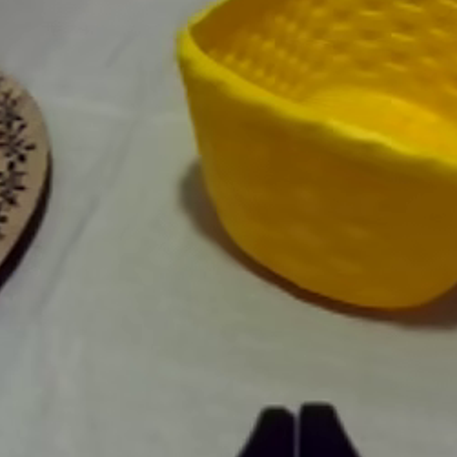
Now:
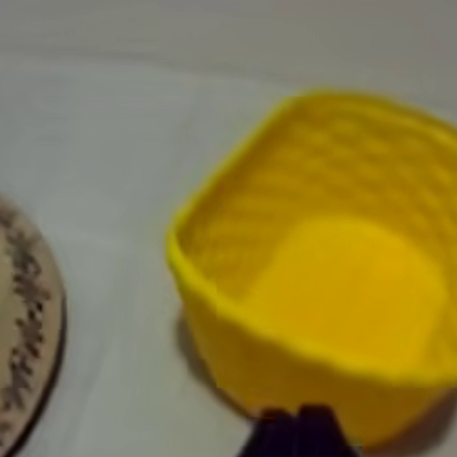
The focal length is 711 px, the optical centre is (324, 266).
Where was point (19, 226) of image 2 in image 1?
[6, 89]
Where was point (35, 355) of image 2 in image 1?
[12, 204]
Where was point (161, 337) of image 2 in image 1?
[163, 197]
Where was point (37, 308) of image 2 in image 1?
[18, 159]
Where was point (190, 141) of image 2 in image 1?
hidden
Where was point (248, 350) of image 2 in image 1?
[274, 147]
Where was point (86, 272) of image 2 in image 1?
[78, 135]
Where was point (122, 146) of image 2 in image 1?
[124, 29]
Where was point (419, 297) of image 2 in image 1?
out of view
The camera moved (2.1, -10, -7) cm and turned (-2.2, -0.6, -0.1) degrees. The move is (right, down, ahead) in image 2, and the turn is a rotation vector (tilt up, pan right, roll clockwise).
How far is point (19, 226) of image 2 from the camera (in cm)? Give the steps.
Same point in image 1: (6, 89)
Lens distortion: too large to triangulate
Depth ≈ 47.6 cm
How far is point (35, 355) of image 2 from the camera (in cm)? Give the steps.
Same point in image 1: (12, 204)
Lens distortion: too large to triangulate
Depth ≈ 41.0 cm
